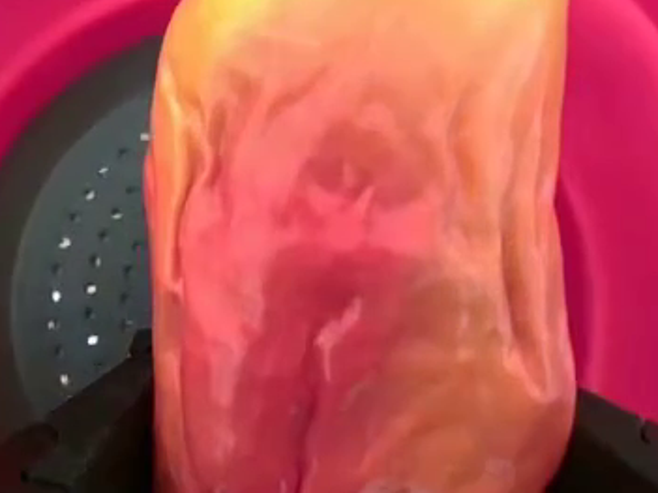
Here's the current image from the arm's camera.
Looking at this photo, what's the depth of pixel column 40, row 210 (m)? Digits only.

0.130

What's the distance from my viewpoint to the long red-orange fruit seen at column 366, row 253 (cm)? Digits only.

5.8

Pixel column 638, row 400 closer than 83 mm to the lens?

no

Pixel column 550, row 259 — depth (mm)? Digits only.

65

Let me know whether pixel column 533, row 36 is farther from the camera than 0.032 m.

yes

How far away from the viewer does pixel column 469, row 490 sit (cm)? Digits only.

5.8

